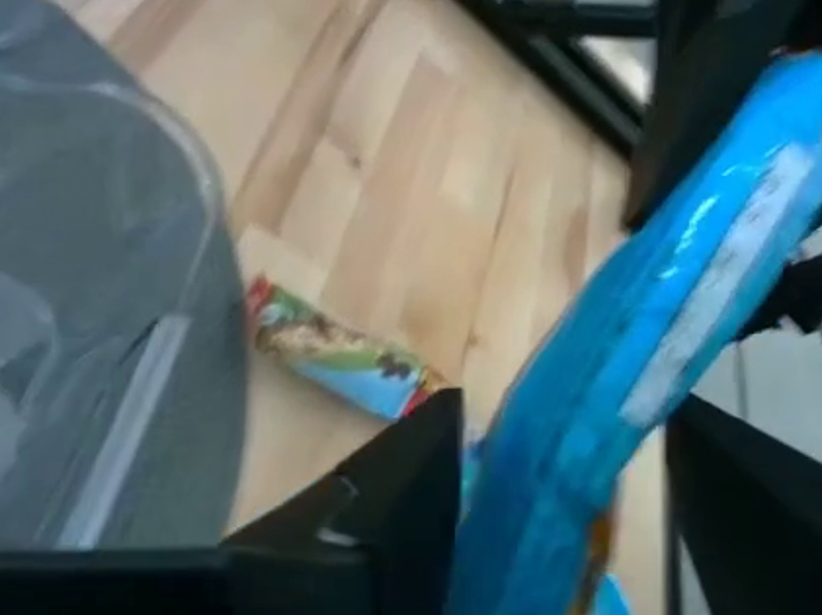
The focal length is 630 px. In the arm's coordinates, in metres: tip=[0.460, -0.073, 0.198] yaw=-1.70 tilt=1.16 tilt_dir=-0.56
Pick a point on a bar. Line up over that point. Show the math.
Bar: at (698, 262)
Spot straight below the gripper: (565, 416)
Error right in the picture ≈ -0.009 m (as if seen from straight overhead; perspective puts the point's pixel right of the landing spot)
Error up in the picture ≈ 0.009 m
Picture right, in the arm's axes = (cos(yaw), sin(yaw)) = (cos(-1.70), sin(-1.70)) = (-0.129, -0.992)
Picture up, in the arm's axes = (-sin(yaw), cos(yaw)) = (0.992, -0.129)
Move = error right · picture right + error up · picture up = -0.009 · (-0.129, -0.992) + 0.009 · (0.992, -0.129) = (0.010, 0.008) m
Target = tip + move = (0.460, -0.073) + (0.010, 0.008) = (0.470, -0.065) m
Length of the move = √(0.010² + 0.008²) = 0.013 m
Lined up already (within 0.02 m)? 0.013 < 0.02, so yes
